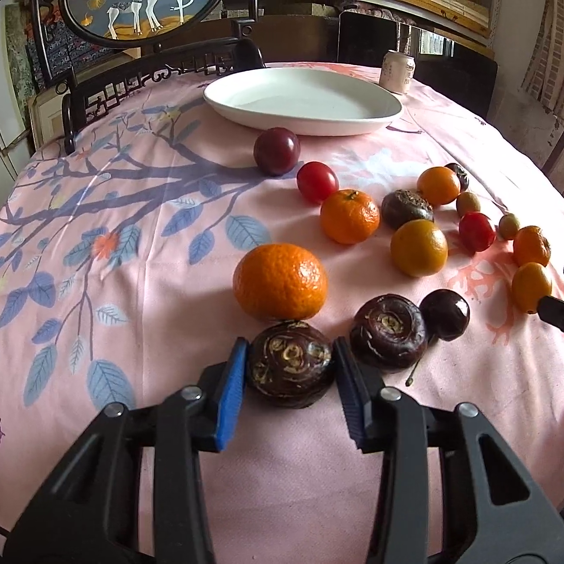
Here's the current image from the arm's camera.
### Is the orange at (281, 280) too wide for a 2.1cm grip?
yes

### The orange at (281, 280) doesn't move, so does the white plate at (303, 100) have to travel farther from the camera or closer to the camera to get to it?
closer

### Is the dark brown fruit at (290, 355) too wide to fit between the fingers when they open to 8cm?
no

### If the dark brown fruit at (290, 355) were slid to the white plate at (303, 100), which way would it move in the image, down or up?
up

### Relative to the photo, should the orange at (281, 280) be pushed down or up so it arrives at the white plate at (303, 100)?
up

